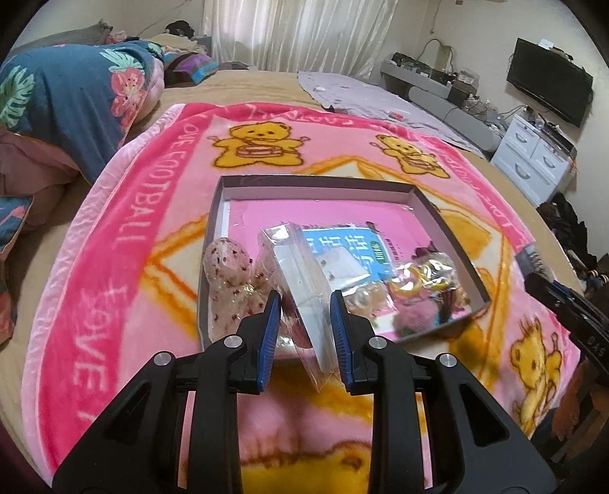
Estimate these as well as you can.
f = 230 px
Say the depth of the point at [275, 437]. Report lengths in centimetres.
13.0 cm

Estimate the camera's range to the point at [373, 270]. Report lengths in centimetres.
25.6 cm

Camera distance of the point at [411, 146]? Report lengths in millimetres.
572 mm

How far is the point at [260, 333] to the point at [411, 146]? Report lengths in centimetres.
65.7 cm

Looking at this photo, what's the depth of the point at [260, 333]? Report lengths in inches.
3.3 in

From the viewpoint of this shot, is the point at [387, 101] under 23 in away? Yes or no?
no

